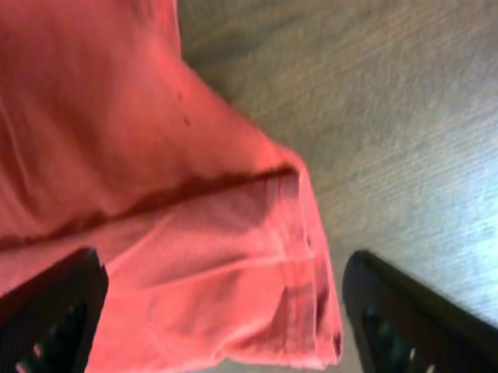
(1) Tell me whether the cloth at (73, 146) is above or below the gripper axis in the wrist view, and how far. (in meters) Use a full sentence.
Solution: To line the gripper up with the cloth in its own frame, it must move 0.012 m up.
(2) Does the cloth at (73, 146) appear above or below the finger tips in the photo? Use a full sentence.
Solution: The cloth at (73, 146) appears above the finger tips in the photo.
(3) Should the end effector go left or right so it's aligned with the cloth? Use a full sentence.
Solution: For alignment with the cloth, the direction of travel is left.
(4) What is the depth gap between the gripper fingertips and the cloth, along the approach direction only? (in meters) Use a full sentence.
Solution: For the fingertips to be even with the cloth, the arm must advance 0.109 m.
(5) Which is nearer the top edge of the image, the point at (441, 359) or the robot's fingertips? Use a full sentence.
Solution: The robot's fingertips are closer to the top edge than the point at (441, 359).
